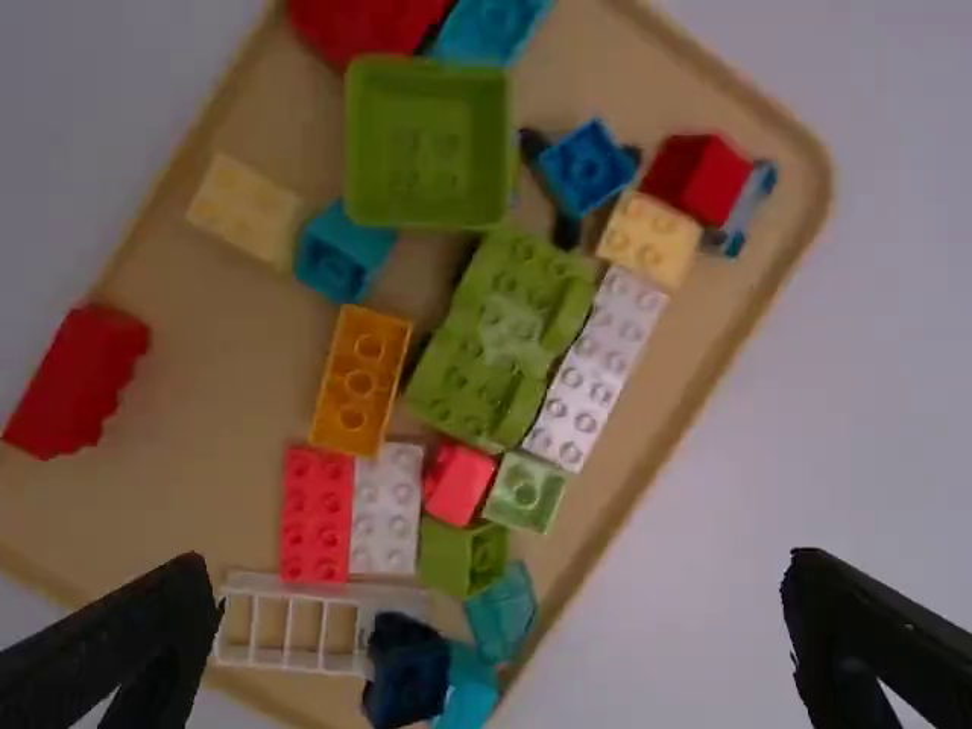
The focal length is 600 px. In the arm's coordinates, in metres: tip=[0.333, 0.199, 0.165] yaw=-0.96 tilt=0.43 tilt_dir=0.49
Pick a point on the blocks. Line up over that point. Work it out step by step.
Blocks: pixel (504, 342)
Spot straight below the gripper: (479, 434)
Error right in the picture ≈ 0.012 m
Error up in the picture ≈ 0.042 m
Picture right, in the arm's axes = (cos(yaw), sin(yaw)) = (cos(-0.96), sin(-0.96)) = (0.574, -0.819)
Picture up, in the arm's axes = (-sin(yaw), cos(yaw)) = (0.819, 0.574)
Move = error right × picture right + error up × picture up = 0.012 × (0.574, -0.819) + 0.042 × (0.819, 0.574) = (0.041, 0.014) m
Goal = tip + move = (0.333, 0.199) + (0.041, 0.014) = (0.374, 0.213) m
Length of the move = √(0.041² + 0.014²) = 0.043 m
Lined up already (within 0.02 m)? 0.043 ≥ 0.02, so no
